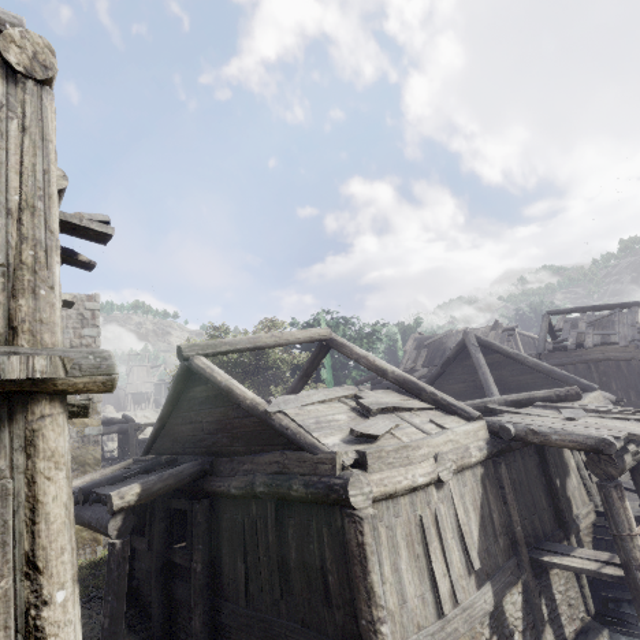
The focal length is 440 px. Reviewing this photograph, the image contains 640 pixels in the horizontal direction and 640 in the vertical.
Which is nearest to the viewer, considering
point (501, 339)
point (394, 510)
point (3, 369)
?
point (3, 369)

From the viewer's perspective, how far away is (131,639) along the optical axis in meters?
11.1

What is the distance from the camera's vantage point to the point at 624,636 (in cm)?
1138

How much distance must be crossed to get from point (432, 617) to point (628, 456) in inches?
216

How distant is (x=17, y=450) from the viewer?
2546mm

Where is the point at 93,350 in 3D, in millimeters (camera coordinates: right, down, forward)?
(-1586, 214, 2930)

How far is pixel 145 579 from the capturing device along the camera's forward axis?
12068 millimetres

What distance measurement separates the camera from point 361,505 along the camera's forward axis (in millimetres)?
7302

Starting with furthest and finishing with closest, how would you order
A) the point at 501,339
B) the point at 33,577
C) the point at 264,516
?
the point at 501,339 → the point at 264,516 → the point at 33,577

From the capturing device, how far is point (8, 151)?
2973 mm

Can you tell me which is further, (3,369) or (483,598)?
(483,598)

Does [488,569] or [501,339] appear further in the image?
[501,339]

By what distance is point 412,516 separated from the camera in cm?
819

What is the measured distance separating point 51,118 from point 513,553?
11568mm

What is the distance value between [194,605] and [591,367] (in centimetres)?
2386

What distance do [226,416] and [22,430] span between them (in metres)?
7.61

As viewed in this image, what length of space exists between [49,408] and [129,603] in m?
12.8

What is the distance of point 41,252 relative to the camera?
2937mm

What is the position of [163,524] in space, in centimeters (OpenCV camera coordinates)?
(-416, 536, 1135)

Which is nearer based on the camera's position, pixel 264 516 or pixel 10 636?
pixel 10 636

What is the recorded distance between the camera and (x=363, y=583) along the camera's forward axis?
22.4 feet

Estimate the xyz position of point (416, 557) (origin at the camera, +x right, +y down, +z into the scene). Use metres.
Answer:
(1.64, 4.14, 7.96)

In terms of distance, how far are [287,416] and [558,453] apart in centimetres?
884
